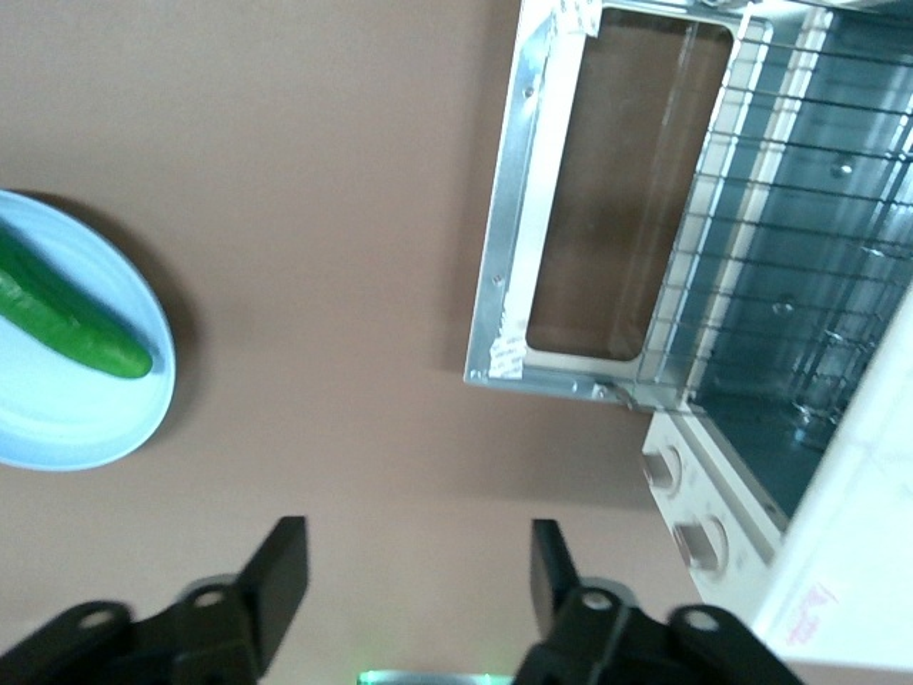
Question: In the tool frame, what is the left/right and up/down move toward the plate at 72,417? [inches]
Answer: left by 12.4 inches; down by 1.8 inches

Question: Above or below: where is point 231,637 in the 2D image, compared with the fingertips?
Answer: below

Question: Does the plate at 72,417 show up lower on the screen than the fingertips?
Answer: no

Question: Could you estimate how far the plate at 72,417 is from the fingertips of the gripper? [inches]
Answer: roughly 16.9 inches

